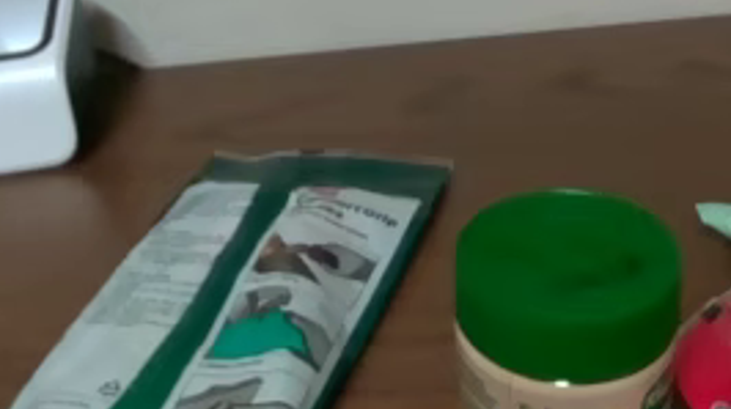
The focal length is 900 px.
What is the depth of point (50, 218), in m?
0.48
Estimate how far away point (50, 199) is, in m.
0.50
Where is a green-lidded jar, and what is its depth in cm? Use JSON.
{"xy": [570, 259], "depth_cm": 25.7}
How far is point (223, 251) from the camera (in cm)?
40.2
